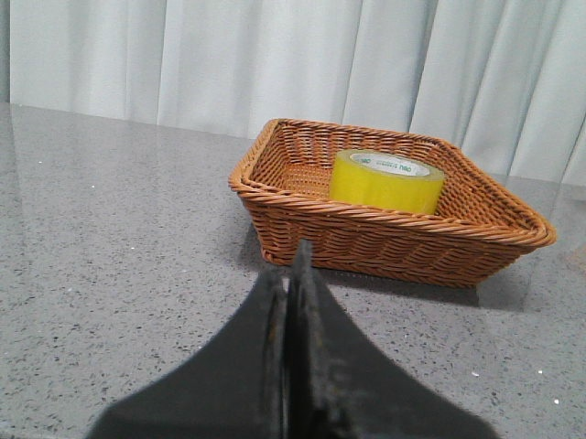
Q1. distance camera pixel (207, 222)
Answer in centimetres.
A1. Somewhere near 41.8 centimetres.

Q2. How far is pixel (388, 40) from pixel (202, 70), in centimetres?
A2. roughly 30.7 centimetres

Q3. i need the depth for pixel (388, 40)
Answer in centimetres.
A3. Pixel (388, 40) sits about 72.3 centimetres away.

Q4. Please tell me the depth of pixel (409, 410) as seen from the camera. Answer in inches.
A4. Close to 2.4 inches.

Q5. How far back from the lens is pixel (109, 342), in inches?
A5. Somewhere near 9.7 inches.

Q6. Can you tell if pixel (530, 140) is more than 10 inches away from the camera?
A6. Yes.

